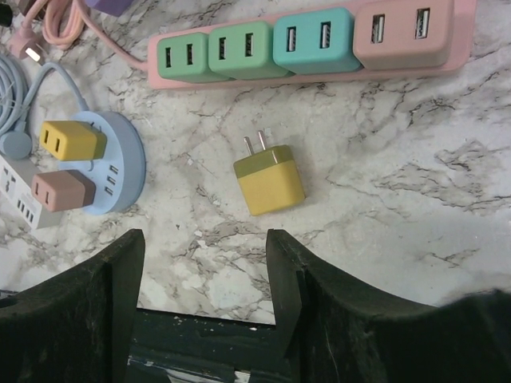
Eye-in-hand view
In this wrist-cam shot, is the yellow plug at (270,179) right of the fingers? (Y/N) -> Y.
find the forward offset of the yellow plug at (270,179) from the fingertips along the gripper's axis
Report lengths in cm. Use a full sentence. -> Only counting the approach direction, the yellow plug at (270,179) is forward of the fingertip plane by 8.7 centimetres.
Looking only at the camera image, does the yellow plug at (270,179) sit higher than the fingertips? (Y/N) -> Y.
